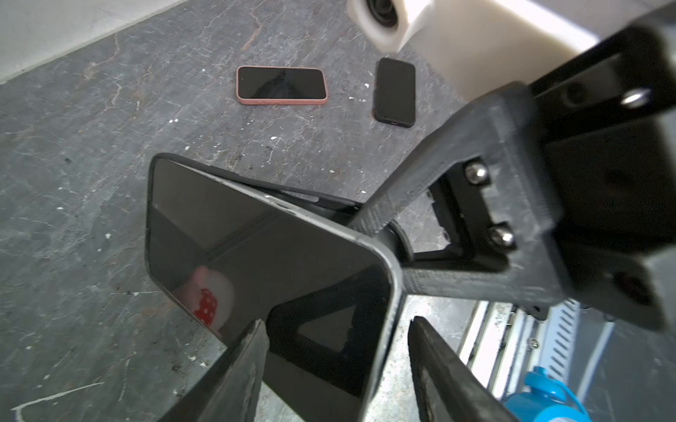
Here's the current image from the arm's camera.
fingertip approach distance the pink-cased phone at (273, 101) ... 35.8 centimetres.
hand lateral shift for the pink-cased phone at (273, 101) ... 10.6 centimetres left.
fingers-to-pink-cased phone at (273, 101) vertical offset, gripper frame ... 4.9 centimetres up.
